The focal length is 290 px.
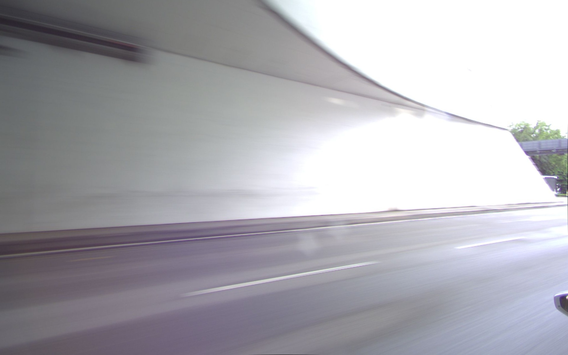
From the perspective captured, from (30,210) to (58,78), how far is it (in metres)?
3.07

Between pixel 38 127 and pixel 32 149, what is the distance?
1.76 feet

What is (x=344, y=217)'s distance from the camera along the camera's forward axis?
1004cm

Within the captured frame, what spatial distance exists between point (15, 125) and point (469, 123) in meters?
20.1

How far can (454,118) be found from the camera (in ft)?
53.4

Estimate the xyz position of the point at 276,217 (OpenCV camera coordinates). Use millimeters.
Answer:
(-298, 1113, 8809)

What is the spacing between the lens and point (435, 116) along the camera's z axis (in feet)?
50.2

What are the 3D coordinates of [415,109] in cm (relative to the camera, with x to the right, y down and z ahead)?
(640, -333, 1446)

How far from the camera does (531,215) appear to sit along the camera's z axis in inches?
475

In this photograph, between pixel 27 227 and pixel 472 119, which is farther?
pixel 472 119

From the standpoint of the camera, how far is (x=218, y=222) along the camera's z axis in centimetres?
788

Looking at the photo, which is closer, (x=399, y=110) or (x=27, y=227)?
(x=27, y=227)

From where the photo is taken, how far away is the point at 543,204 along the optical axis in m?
18.1

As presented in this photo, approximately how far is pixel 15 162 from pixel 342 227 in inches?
319

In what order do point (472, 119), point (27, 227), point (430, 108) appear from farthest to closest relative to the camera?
point (472, 119), point (430, 108), point (27, 227)

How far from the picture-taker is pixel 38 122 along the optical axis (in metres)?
6.87

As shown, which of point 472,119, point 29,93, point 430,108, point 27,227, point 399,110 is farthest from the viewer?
point 472,119

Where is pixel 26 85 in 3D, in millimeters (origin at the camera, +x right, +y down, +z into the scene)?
(-6016, -2096, 6745)

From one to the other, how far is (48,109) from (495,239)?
11.2 metres

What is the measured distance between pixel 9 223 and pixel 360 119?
11584 millimetres

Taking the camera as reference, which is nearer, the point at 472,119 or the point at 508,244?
the point at 508,244

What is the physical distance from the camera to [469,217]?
36.4ft

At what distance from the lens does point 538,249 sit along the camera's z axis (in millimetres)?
6193
